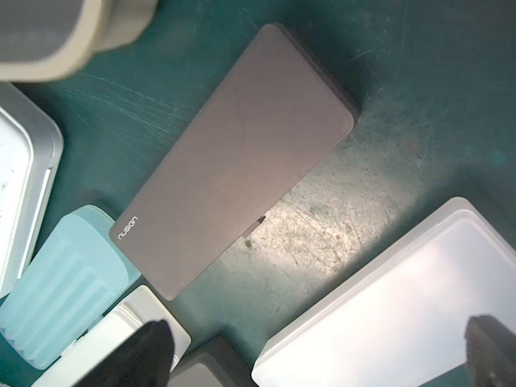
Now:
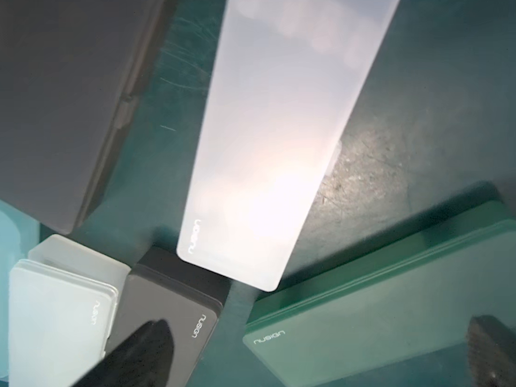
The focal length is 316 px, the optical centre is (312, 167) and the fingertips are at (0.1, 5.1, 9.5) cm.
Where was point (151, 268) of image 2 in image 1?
[214, 359]
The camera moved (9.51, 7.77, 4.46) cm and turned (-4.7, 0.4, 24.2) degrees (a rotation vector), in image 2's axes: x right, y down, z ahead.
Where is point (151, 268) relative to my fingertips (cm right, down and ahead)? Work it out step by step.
Same point in image 1: (214, 359)
Lens distortion: small
With the camera's turn undone = (214, 359) rotated by (4.7, -0.4, -24.2) degrees = (295, 348)
Parallax in x = 295 - 151 = 144 px
Pixels from centre = 295 - 312 = -17 px
Depth = (focal length * move right - pixels from centre * move ahead) / parallax = (316 * 9.51 - (-17) * 4.46) / 144 = (3005.16 - (-75.82)) / 144 = 3080.98 / 144 = 21.4 cm
Right of the camera ~ -10.9 cm
Down from the camera ~ 6.4 cm
From the fingertips = (right, down, depth) - fingertips = (-10.9, 6.4, 21.4) - (0.1, 5.1, 9.5) = (-11.0, 1.3, 11.9) cm
Between the fingers? no
